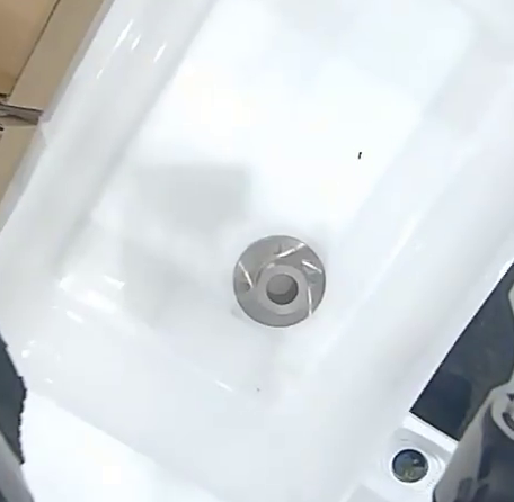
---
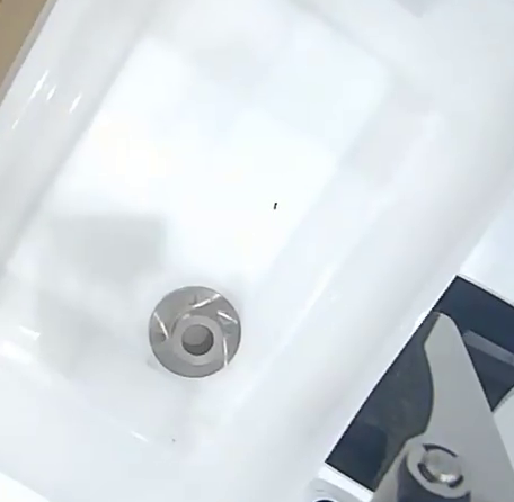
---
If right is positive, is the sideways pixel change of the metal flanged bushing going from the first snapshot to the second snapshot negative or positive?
Negative
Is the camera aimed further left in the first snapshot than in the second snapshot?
Yes
